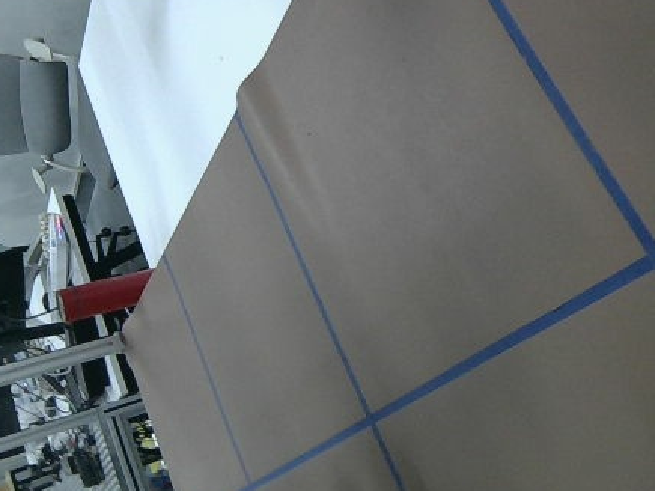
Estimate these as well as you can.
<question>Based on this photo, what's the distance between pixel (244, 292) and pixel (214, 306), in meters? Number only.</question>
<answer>0.114</answer>
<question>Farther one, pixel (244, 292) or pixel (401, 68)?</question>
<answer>pixel (244, 292)</answer>
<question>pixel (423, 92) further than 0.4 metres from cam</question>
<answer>Yes.</answer>
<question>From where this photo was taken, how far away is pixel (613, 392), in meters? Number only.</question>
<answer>0.472</answer>
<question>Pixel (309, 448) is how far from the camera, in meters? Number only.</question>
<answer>0.880</answer>
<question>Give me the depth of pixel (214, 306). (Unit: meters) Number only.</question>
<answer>1.044</answer>
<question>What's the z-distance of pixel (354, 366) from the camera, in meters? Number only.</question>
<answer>0.750</answer>
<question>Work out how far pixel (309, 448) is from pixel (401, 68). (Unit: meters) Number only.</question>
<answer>0.506</answer>
